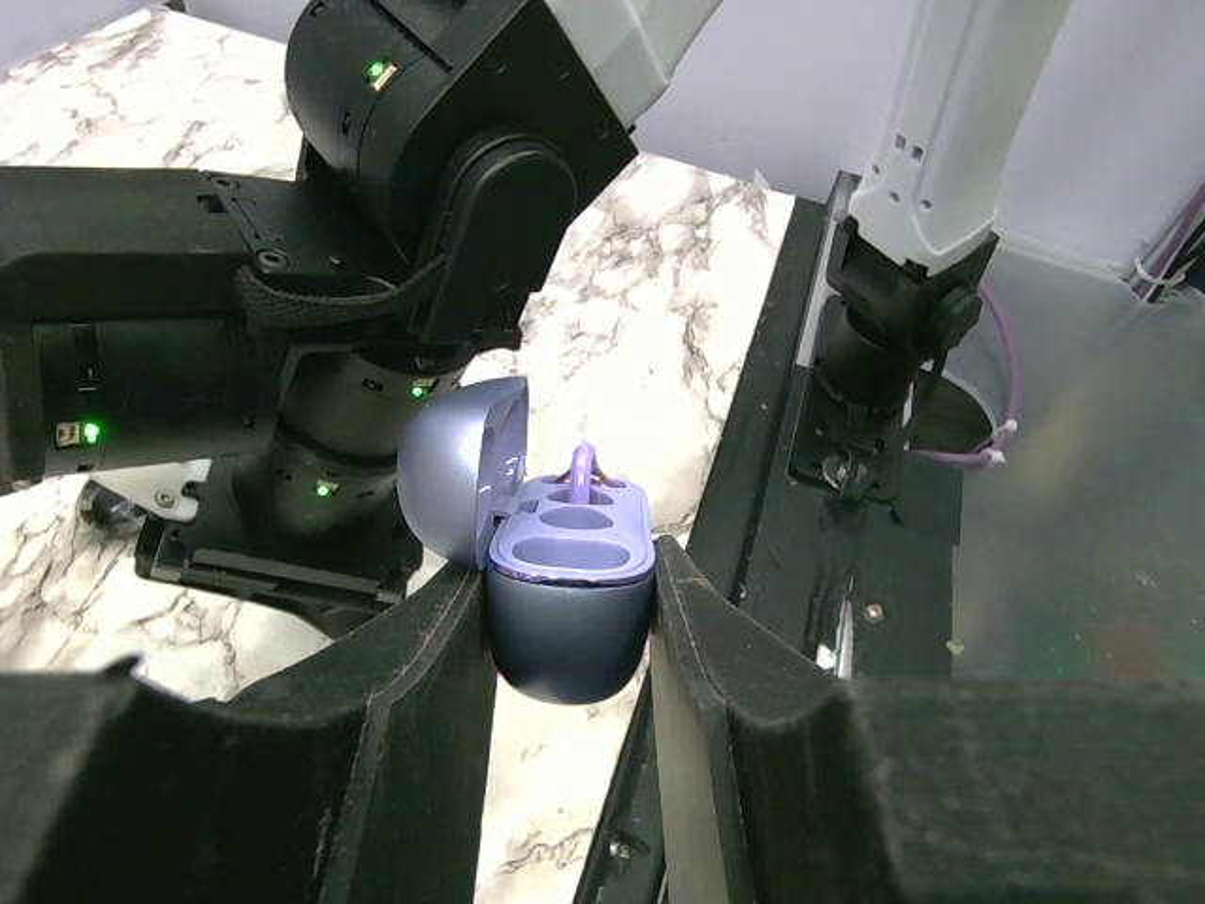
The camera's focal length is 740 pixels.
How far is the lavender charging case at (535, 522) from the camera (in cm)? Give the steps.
Physical span ≈ 5.3 cm
Edge pixels: (454, 392), (630, 675)
Apparent span = √((630 − 454)² + (675 − 392)²) = 333 px
Distance = focal length × physical span / apparent span = 740 × 5.3 / 333 = 11.8 cm
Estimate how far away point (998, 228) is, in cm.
69.4
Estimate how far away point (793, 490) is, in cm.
46.8
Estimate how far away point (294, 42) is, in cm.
18.9
